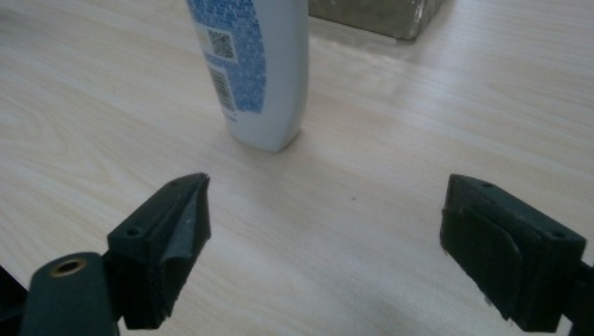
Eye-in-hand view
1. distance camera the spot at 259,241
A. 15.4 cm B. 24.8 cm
A. 15.4 cm
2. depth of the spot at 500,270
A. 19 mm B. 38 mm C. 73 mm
C. 73 mm
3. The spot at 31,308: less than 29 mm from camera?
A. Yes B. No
B. No
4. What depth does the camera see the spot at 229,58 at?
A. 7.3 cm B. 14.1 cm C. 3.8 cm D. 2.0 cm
B. 14.1 cm
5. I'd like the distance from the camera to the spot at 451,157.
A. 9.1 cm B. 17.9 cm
B. 17.9 cm
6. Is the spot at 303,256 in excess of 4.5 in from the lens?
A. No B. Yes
B. Yes
